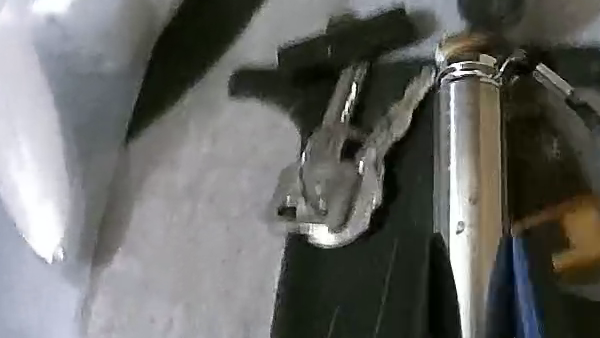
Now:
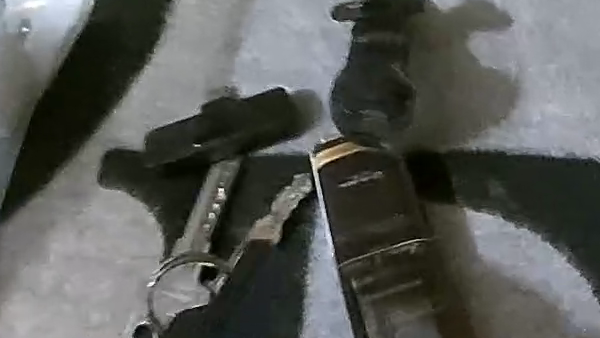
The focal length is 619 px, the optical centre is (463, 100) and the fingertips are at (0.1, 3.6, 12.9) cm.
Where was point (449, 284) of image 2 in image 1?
[567, 146]
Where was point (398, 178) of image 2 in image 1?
[519, 64]
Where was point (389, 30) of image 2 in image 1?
out of view
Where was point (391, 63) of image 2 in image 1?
out of view
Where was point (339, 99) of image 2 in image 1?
out of view
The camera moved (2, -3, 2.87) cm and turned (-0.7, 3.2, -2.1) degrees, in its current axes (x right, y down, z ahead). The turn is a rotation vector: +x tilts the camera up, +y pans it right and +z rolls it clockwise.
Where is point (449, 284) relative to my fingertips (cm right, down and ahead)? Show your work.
Match in image 1: (567, 146)
Lens distortion: small
With the camera's turn undone = (567, 146) rotated by (0.7, -3.2, 2.1) degrees = (530, 141)
Disparity in y = 141 − 284 = -143 px
Pixels from centre = 141 − 100 = 41 px
Depth = (focal length × move down − pixels from centre × move ahead) ÷ disparity = (619 × (-3) − 41 × 2.87) ÷ (-143) = (-1857 − 117.67) ÷ (-143) = -1974.67 ÷ (-143) = 13.8 cm
Right of the camera = (x − centre x) × depth ÷ focal length = (449 − 463) × 13.8 ÷ 619 = -0.3 cm
Down from the camera = (y − centre y) × depth ÷ focal length = (284 − 100) × 13.8 ÷ 619 = 4.1 cm
Offset = (right, down, depth) − fingertips = (-0.3, 4.1, 13.8) − (0.1, 3.6, 12.9) = (-0.4, 0.5, 0.9) cm
Between the fingers? maybe
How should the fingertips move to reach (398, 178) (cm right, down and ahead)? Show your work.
Match in image 1: (519, 64)
Lens distortion: small
With the camera's turn undone = (519, 64) rotated by (0.7, -3.2, 2.1) degrees = (486, 58)
Disparity in y = 58 − 178 = -120 px
Pixels from centre = 58 − 100 = -42 px
Depth = (focal length × move down − pixels from centre × move ahead) ÷ disparity = (619 × (-3) − (-42) × 2.87) ÷ (-120) = (-1857 − (-120.54)) ÷ (-120) = -1736.46 ÷ (-120) = 14.5 cm
Right of the camera = (x − centre x) × depth ÷ focal length = (398 − 463) × 14.5 ÷ 619 = -1.5 cm
Down from the camera = (y − centre y) × depth ÷ focal length = (178 − 100) × 14.5 ÷ 619 = 1.8 cm
Offset = (right, down, depth) − fingertips = (-1.5, 1.8, 14.5) − (0.1, 3.6, 12.9) = (-1.6, -1.8, 1.6) cm
Between the fingers? no
